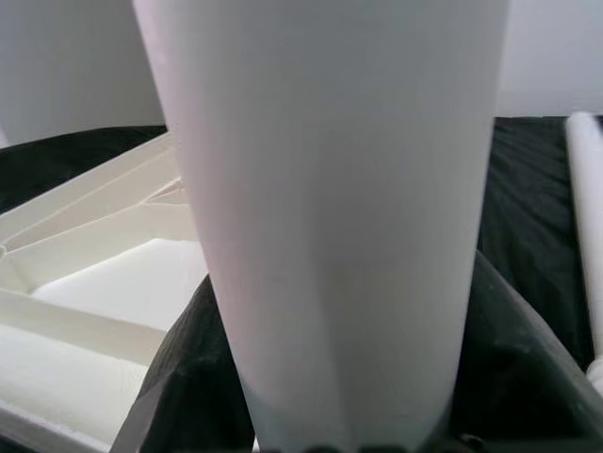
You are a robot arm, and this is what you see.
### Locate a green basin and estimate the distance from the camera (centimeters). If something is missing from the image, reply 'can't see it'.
can't see it

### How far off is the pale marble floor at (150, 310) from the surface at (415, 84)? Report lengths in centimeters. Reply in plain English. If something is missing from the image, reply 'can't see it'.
can't see it

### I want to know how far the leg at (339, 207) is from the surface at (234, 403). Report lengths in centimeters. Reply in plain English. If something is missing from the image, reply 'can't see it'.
Just about 3.6 centimeters.

